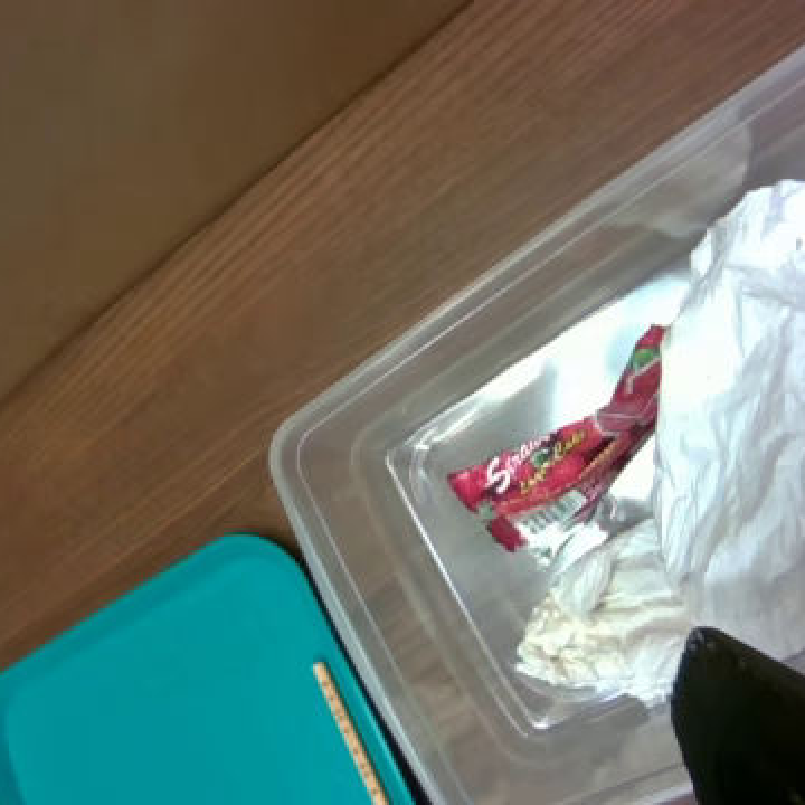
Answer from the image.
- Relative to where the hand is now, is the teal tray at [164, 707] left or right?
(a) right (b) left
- b
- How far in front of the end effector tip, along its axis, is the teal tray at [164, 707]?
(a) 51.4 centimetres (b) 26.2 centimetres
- b
